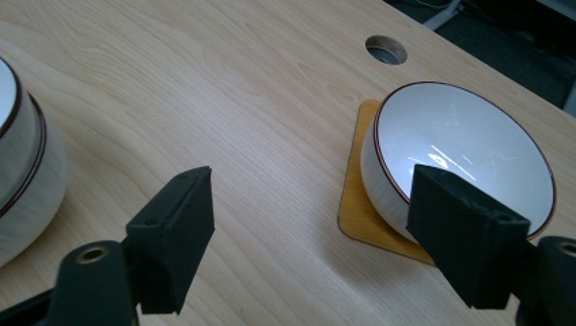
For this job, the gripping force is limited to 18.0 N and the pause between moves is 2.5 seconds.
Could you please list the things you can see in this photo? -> I can see white bowls with dark rims, a brown coaster, a light wooden table with a round hole in it, and the dark fingers of a gripper.
Which one's nearer, the surface at (129, 33) or the surface at (97, 207)? -> The surface at (97, 207)
How far away does the white bowl at (462, 146) sit from the point where this was shot? -> 21.8 cm
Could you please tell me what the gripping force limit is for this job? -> The gripping force is limited to 18.0 N.
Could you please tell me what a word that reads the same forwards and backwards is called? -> A palindrome.
How far back from the lens is the surface at (243, 137)? -> 23.7 cm
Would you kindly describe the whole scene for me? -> The view looks down on a light wood-grain tabletop from a camera mounted by a dark gripper. On the right, a white bowl with a dark rim rests on a brown mat, and on the left, more white bowls appear to be stacked at the edge of the view. A round hole is cut into the tabletop near its far edge, with a dark floor beyond.
